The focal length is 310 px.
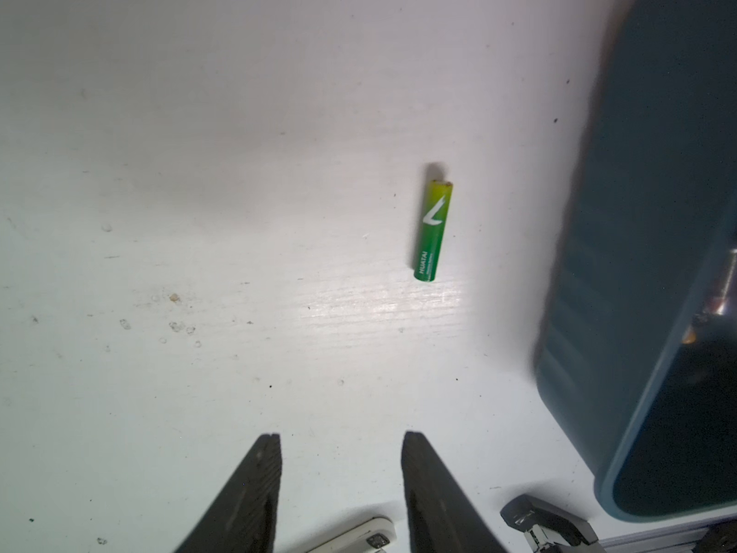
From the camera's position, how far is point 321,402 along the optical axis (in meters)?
0.18

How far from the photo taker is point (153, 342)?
0.14 metres

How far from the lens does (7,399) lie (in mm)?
142

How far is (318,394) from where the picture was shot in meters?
0.18

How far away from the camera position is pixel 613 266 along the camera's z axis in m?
0.13

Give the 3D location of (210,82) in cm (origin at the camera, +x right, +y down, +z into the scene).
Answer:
(-5.6, -6.4, 10.5)

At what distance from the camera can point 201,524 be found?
0.196 feet

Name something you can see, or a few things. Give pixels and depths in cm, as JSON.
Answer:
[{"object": "green battery", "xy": [433, 229], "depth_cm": 13.6}]

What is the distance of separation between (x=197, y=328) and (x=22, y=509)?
0.17 m

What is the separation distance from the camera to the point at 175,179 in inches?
4.56

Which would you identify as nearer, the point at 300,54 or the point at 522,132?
the point at 300,54

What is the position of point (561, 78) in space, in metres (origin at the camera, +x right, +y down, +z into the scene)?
(0.076, -0.074, 0.129)

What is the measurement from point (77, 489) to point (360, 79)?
0.27 meters

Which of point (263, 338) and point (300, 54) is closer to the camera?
point (300, 54)

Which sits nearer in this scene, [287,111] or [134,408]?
[287,111]

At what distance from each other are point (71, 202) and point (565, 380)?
0.773 ft

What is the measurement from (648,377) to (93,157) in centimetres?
21.5

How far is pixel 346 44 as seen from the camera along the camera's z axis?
0.11 metres
